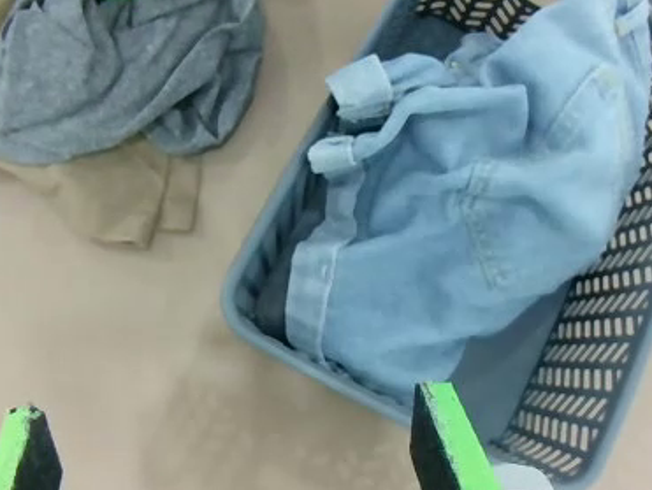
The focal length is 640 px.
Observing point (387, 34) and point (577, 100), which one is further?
point (387, 34)

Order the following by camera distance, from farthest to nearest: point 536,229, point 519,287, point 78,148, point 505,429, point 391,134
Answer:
point 505,429, point 78,148, point 519,287, point 536,229, point 391,134

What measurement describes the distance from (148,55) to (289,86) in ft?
0.356

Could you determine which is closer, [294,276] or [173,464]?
[294,276]

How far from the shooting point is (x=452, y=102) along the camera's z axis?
0.302 m

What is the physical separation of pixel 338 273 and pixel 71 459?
0.233 metres

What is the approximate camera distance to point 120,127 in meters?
0.403

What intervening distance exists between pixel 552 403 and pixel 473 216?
14.6 cm

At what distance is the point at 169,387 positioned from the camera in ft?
1.366

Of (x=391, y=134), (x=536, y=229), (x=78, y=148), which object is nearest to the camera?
(x=391, y=134)

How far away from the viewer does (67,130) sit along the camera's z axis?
1.285 ft

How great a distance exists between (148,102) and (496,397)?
0.315 meters

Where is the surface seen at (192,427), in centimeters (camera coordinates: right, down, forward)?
(-9.1, 12.3, 41.4)

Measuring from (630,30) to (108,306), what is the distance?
1.247 feet

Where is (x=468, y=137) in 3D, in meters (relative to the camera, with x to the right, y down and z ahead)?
(0.072, -0.055, 0.315)

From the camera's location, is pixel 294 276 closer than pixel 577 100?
No

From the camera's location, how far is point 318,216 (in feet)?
1.369

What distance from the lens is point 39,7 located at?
378mm

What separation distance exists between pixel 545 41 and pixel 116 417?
35.6cm

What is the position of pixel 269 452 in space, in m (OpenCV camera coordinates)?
(-0.039, 0.140, 0.416)

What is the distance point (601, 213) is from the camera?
34.3cm

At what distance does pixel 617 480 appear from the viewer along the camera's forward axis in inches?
17.11

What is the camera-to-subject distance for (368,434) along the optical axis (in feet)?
1.391
